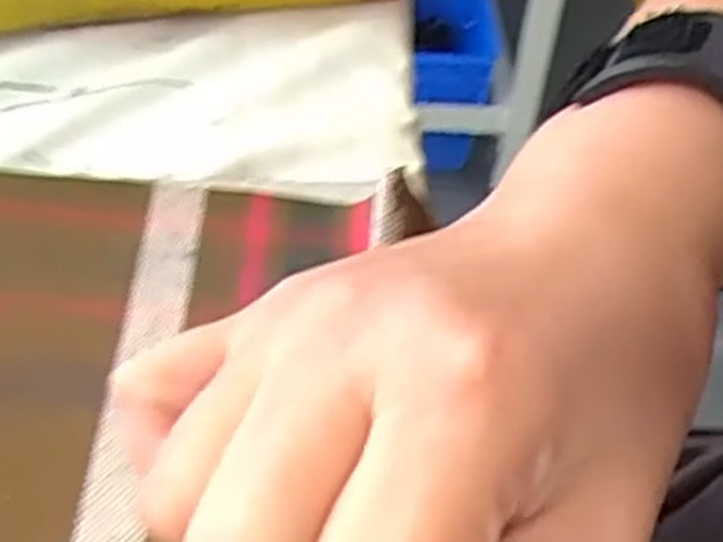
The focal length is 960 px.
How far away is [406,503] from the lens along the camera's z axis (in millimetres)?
139

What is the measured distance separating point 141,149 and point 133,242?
2.45 inches

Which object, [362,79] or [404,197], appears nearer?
[404,197]

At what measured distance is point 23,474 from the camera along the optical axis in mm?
205

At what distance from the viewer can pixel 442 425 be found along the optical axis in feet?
0.463

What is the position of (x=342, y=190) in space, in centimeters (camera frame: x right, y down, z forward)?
(-0.6, -2.4, 28.1)

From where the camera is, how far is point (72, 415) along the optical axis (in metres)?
0.216

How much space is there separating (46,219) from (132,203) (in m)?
0.024

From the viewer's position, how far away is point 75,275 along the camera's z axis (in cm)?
24.5

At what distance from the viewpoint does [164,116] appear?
0.312 m

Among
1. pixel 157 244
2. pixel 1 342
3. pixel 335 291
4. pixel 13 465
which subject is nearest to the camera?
pixel 335 291

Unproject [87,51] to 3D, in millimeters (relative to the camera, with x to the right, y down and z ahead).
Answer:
(-96, -77, 331)

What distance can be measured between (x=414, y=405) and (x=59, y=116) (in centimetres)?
21.0

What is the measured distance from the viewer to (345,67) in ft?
1.110

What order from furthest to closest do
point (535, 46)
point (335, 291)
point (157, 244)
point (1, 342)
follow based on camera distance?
point (535, 46), point (157, 244), point (1, 342), point (335, 291)

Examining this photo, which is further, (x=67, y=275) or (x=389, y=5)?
(x=389, y=5)

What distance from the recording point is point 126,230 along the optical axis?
0.258 meters

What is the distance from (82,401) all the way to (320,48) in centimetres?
17.7

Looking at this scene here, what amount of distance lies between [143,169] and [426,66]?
124.3 centimetres

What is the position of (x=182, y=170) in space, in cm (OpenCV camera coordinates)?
(-5.8, -3.3, 30.8)

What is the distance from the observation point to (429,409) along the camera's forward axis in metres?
0.142

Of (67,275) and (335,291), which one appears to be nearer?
(335,291)

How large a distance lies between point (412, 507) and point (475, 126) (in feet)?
4.635
